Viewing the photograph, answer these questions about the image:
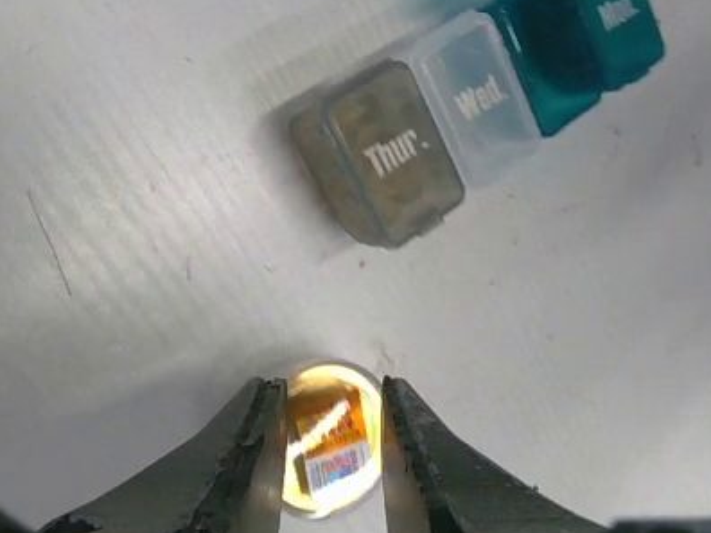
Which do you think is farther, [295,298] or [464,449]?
[295,298]

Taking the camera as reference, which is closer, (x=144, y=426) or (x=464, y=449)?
(x=464, y=449)

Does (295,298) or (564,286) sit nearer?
(295,298)

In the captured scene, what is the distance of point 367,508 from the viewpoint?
19.0 centimetres

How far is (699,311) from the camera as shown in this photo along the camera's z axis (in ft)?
0.852

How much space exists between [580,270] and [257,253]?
0.111m

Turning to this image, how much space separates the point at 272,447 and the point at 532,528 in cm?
5.8

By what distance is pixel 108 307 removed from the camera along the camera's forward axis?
156 mm

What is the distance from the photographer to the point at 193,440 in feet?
0.334

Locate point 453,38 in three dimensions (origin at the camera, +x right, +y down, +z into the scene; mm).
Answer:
(24, -55, 176)

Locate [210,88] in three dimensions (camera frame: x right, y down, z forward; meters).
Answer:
(-0.034, -0.042, 0.168)

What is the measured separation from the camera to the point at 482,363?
20.9cm

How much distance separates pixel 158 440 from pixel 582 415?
0.456 feet

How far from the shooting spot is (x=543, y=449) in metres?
0.222

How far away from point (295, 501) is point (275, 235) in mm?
64

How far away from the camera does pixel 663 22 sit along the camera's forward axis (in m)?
0.247

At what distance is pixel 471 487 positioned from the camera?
0.086 metres

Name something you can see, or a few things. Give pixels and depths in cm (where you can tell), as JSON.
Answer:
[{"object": "grey box", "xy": [385, 162], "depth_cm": 16.5}, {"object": "clear box", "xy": [478, 94]}, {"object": "tiny amber vial", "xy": [331, 460], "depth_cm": 16.6}, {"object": "teal box", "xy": [546, 49], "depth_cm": 20.6}]
